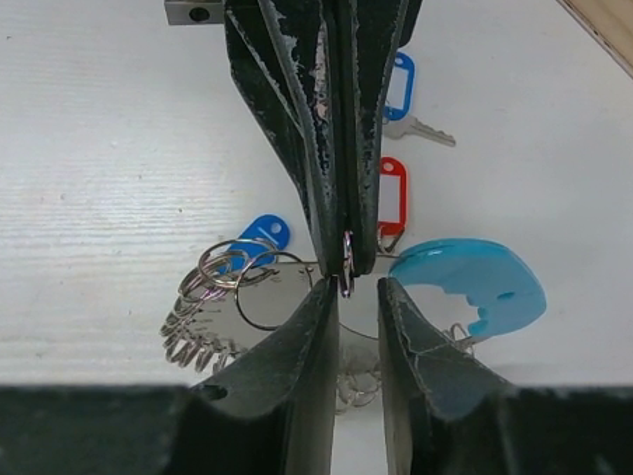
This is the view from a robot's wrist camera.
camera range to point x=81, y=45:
322 mm
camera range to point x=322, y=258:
142 mm
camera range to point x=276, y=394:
75 mm
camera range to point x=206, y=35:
331 mm
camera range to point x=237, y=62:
168 mm
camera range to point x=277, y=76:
148 mm
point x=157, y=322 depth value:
286 mm
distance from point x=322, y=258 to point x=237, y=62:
69 mm
